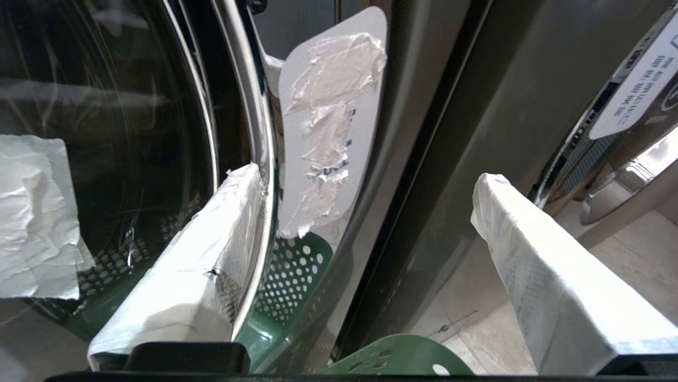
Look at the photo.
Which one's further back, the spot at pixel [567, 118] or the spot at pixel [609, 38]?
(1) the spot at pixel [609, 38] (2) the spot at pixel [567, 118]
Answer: 2
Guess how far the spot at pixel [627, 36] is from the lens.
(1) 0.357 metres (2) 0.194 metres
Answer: 2
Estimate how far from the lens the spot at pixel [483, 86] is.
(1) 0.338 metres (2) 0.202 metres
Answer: 2
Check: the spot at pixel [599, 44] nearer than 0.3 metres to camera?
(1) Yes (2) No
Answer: 1
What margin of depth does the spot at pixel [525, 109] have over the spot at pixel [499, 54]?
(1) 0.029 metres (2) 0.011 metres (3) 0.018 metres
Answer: 1
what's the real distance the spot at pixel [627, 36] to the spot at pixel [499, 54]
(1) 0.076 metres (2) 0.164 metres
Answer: 1
